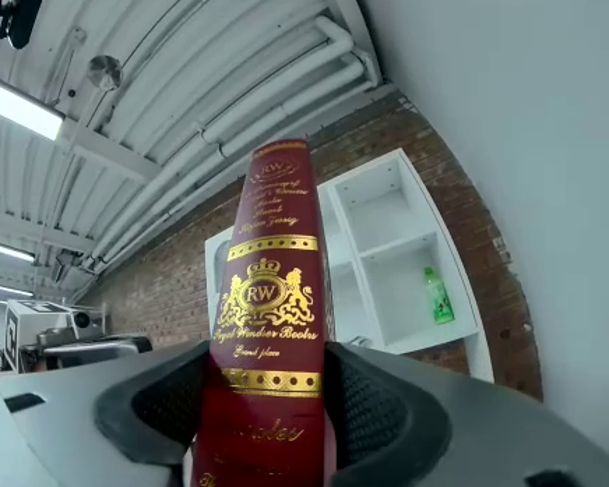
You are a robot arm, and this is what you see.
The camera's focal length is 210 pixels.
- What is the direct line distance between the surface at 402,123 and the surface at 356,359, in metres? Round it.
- 1.34 metres
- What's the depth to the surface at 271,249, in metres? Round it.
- 0.10 metres
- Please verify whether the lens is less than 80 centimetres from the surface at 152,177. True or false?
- false
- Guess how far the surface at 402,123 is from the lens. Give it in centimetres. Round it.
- 107 centimetres
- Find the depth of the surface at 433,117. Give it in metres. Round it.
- 0.93 metres
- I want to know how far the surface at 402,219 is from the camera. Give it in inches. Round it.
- 35 inches
